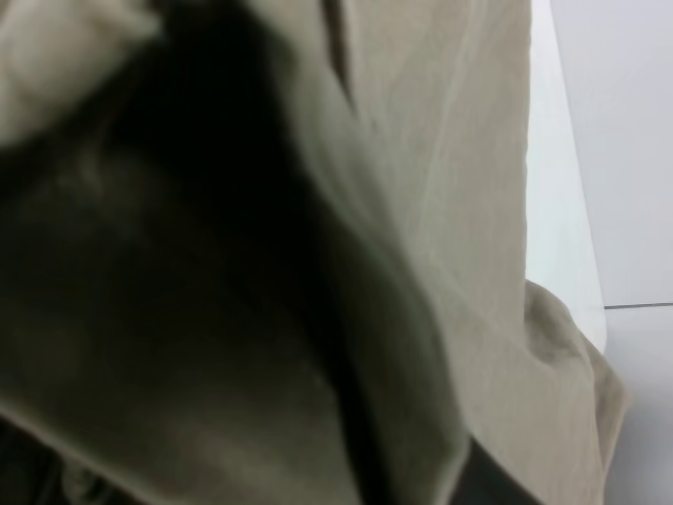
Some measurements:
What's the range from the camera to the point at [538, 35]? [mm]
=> About 507 millimeters
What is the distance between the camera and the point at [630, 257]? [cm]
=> About 61.0 centimeters
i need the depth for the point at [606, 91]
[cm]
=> About 55.7 centimeters
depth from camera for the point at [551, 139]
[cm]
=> About 51.4 centimeters
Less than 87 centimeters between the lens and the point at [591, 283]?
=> Yes
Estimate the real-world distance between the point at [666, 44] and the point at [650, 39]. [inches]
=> About 0.5 inches
